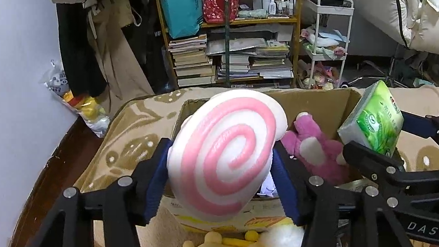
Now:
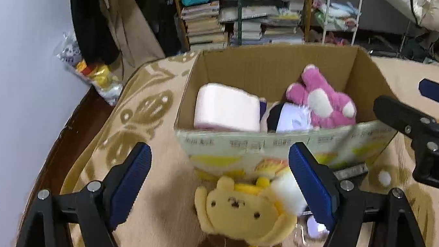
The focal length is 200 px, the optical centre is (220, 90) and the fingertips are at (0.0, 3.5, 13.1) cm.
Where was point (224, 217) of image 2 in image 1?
out of view
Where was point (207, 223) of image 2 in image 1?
out of view
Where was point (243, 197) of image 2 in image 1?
out of view
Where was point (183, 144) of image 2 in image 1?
[169, 206]
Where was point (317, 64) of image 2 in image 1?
[310, 111]
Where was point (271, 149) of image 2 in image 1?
[261, 211]
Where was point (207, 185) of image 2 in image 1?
[194, 238]
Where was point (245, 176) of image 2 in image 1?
[235, 229]
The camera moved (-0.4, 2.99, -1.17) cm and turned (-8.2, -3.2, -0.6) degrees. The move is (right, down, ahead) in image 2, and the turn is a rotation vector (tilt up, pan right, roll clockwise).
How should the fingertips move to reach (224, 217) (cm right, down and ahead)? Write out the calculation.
In image 1: out of view, so can't triangulate
Depth ≈ 17.1 cm
Right of the camera ≈ 0.5 cm
Down from the camera ≈ 12.7 cm
Offset = (right, down, depth) − fingertips = (0.5, 12.7, 17.1) − (0.0, 3.5, 13.1) = (0.5, 9.2, 4.0) cm
Would the fingertips close on that exact spot? no
